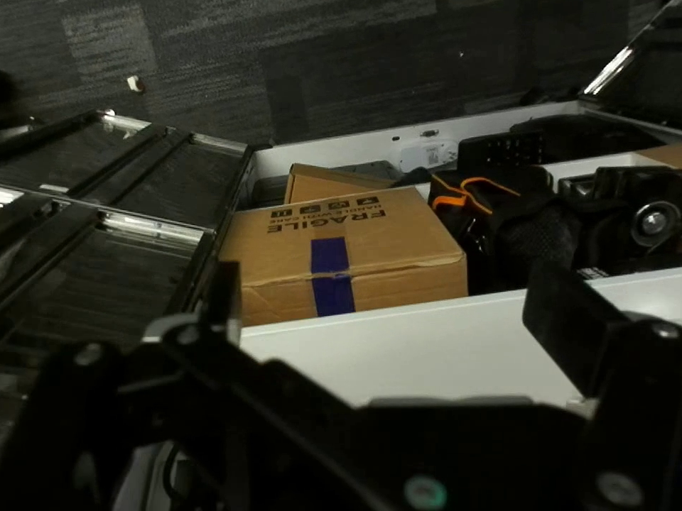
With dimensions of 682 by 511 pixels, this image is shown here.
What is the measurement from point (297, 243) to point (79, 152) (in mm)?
509

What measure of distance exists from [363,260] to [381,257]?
0.078ft

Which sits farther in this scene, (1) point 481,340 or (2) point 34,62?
(2) point 34,62

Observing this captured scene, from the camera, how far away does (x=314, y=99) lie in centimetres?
150.9

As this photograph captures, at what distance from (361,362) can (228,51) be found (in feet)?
3.795

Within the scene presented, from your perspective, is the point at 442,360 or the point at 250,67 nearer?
the point at 442,360

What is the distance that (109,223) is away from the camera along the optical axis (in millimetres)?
729

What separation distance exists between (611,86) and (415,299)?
1059mm

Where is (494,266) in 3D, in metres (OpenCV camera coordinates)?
(0.220, 0.016, 0.776)

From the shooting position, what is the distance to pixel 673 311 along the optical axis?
0.610m

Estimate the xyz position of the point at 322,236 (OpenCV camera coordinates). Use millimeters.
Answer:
(-28, -28, 790)

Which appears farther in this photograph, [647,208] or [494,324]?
[647,208]

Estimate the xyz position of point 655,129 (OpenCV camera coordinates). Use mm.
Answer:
(651, -263, 1142)

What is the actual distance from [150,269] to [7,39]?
3.968 ft

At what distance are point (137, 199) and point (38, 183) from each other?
146 millimetres

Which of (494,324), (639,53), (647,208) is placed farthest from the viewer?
(639,53)

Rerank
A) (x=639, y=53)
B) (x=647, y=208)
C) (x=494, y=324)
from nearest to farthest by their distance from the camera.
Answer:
(x=494, y=324) → (x=647, y=208) → (x=639, y=53)

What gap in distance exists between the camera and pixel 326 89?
1501 millimetres

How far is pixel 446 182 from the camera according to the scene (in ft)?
3.001

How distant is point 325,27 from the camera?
56.87 inches

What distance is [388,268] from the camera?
686 millimetres

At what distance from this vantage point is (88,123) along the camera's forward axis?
3.846 ft

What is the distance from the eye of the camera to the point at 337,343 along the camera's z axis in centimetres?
58.3
